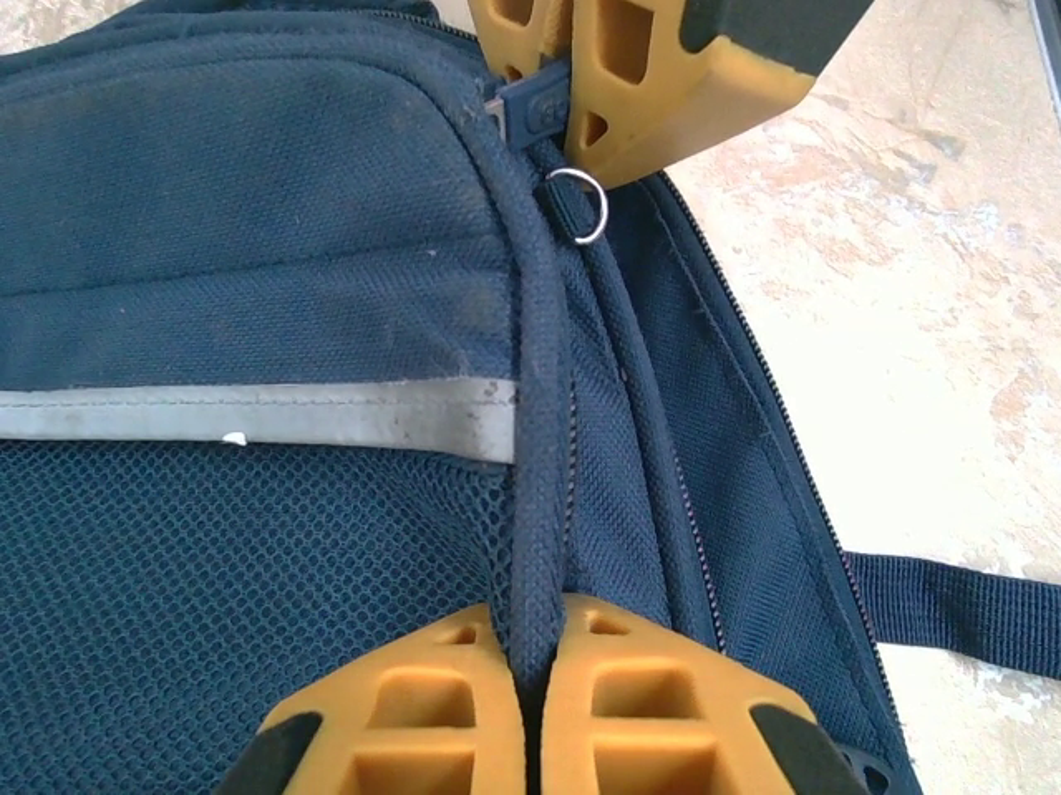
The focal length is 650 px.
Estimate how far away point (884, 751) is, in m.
0.127
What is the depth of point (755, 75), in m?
0.082
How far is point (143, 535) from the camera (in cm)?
12.0
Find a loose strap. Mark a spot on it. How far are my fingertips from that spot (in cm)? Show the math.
Where the fingertips would meet: at (538, 638), depth ≈ 9.3 cm
Loose strap: at (962, 603), depth ≈ 17.3 cm
Ahead = object depth - fingertip depth = 17.3 - 9.3 = 8.0 cm
Right of the fingertips ≈ 11.6 cm
Down from the fingertips ≈ 2.1 cm
Total distance = √(ahead² + right² + down²) = √(8.0² + 11.6² + 2.1²) = 14.2 cm
